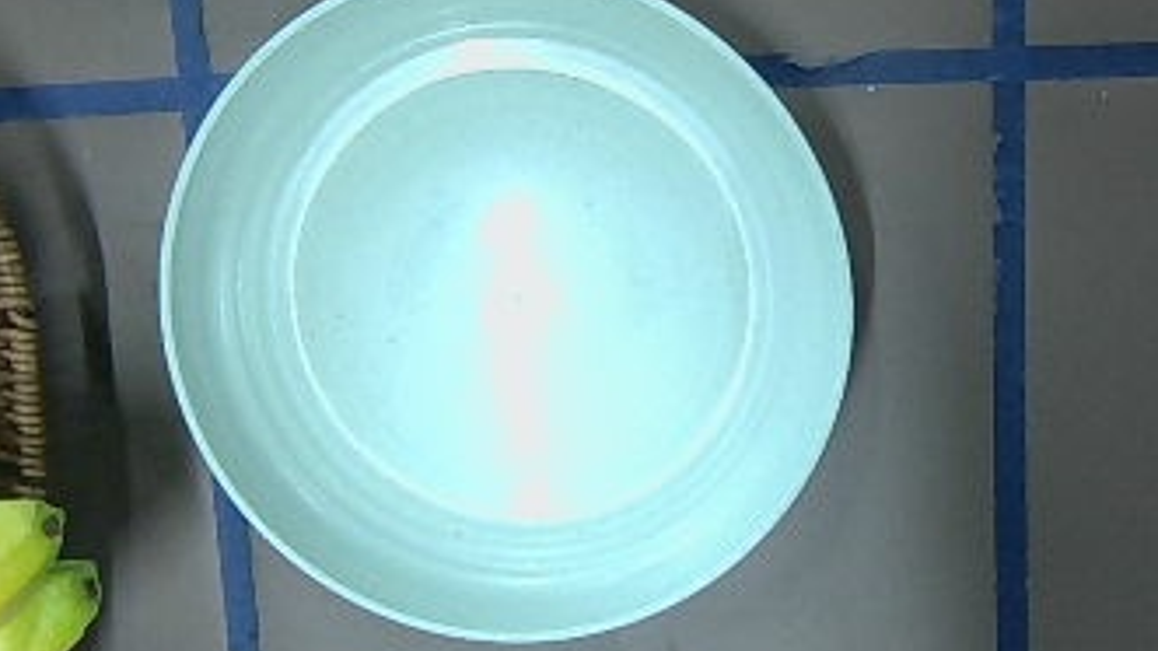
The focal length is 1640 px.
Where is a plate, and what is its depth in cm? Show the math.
Position in the image: (505, 264)
Edges: (258, 52), (751, 544)
Apparent span = sqrt((751 - 258)^2 + (544 - 52)^2) = 697 px
Physical span ≈ 19.7 cm
Depth = focal length * physical span / apparent span = 1640 * 19.7 / 697 = 46.4 cm
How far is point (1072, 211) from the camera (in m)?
0.482
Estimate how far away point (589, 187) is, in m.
0.477
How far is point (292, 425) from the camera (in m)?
0.484
